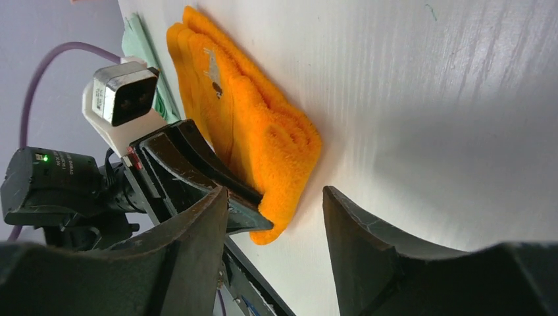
### How far should you strafe to line up with the mint green towel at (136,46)? A rough figure will do. Reply in plain English.
Should be 22 centimeters to the left.

### What is the forward (approach-axis) distance from the jaw tips to the mint green towel? A rough figure will do. Reply in plain English.
Roughly 34 centimeters.

